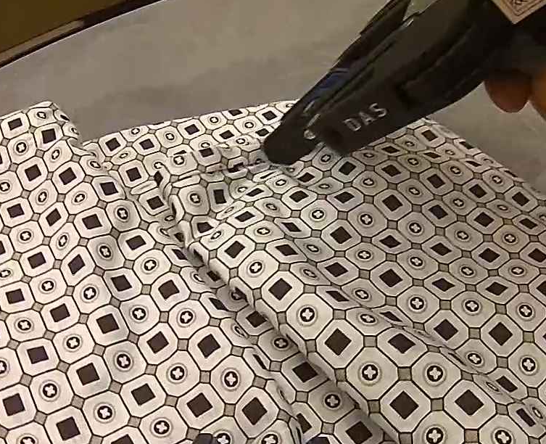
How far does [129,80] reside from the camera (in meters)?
0.393

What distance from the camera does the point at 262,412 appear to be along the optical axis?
6.67 inches

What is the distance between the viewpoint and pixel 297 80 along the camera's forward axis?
373 mm

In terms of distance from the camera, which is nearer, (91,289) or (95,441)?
(95,441)

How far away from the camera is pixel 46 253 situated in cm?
21.9

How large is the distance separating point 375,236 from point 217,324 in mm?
83

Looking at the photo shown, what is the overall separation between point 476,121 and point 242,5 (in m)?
0.283

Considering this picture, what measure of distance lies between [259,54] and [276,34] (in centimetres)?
4.7

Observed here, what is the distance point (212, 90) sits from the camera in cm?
36.8

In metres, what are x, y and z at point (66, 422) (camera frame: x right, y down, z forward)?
(-0.071, 0.067, 0.168)

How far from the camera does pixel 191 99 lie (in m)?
0.359

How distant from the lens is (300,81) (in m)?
0.372

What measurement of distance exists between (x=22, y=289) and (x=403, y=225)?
16.6 centimetres

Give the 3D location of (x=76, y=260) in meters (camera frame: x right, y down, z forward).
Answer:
(-0.081, 0.014, 0.216)

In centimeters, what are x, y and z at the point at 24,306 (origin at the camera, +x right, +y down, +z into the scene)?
(-10.0, 3.1, 20.1)

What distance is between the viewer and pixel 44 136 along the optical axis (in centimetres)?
26.0

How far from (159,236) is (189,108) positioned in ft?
0.469

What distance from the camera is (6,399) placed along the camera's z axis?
17.3 cm
